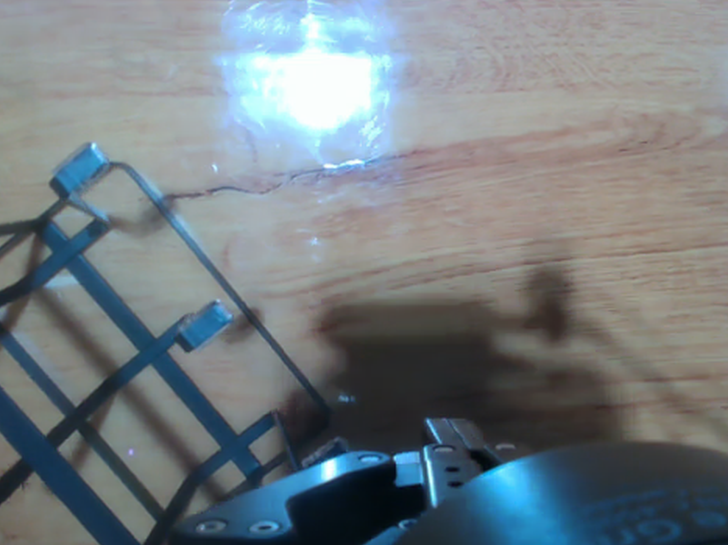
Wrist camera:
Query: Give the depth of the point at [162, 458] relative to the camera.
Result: The depth is 42.7 cm.
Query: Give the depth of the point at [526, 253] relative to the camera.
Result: The depth is 42.5 cm.
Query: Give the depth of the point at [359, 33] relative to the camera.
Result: The depth is 40.4 cm.
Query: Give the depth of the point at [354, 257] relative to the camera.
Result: The depth is 42.0 cm.
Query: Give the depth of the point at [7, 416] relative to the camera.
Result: The depth is 25.1 cm.
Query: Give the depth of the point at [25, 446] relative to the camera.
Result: The depth is 25.2 cm.
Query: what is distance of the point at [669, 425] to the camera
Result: Close to 44.4 cm.
